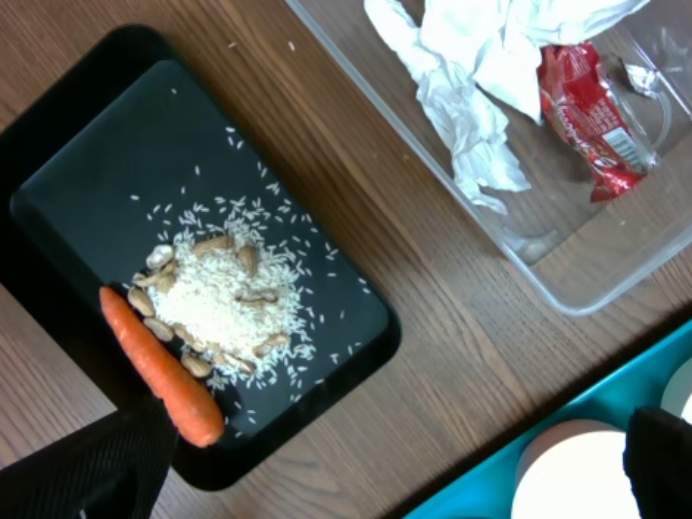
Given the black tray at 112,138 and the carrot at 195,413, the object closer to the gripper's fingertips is the carrot.
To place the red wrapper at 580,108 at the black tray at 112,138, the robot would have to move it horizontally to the left in the image.
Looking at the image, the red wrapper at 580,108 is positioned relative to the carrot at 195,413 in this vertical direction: up.
